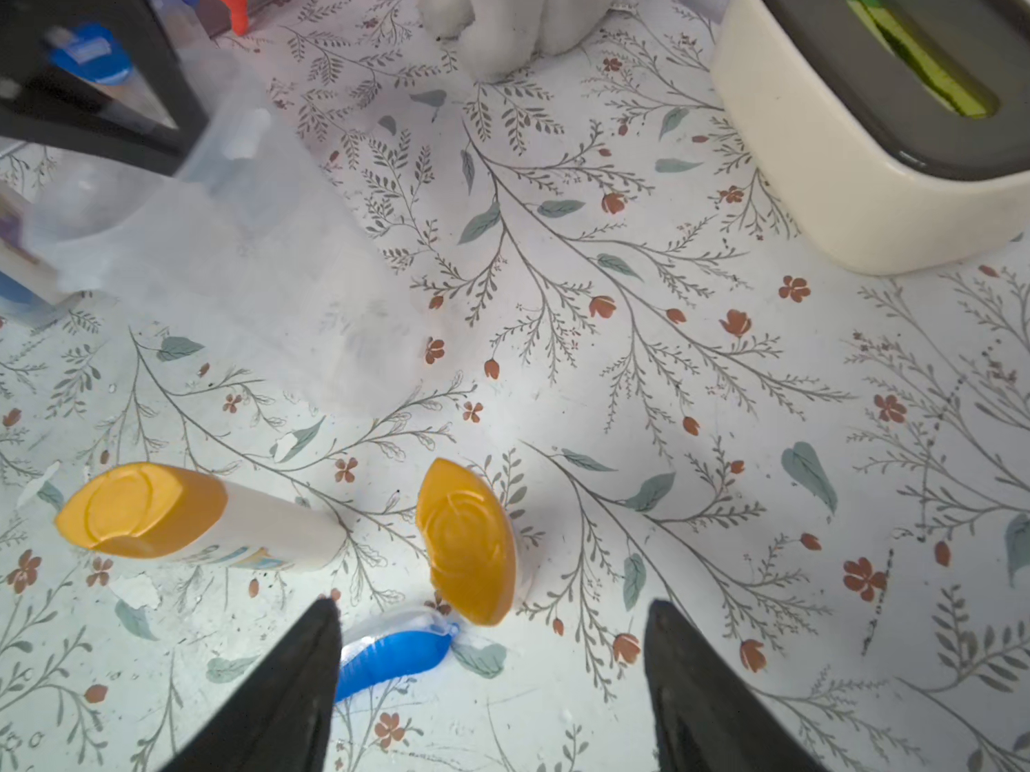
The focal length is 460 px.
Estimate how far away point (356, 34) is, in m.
0.414
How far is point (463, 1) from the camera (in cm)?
35.9
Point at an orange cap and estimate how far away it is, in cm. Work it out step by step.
Position in the image: (467, 541)
Endpoints: (427, 552), (512, 530)
Size in pixels = sqrt((512 - 427)^2 + (552 - 530)^2) = 88 px
Physical size: about 2.3 cm
Distance = focal length * physical size / size in pixels = 460 * 2.3 / 88 = 12.0 cm
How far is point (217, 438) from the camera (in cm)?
27.3
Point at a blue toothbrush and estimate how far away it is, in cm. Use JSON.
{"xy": [394, 652], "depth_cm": 20.4}
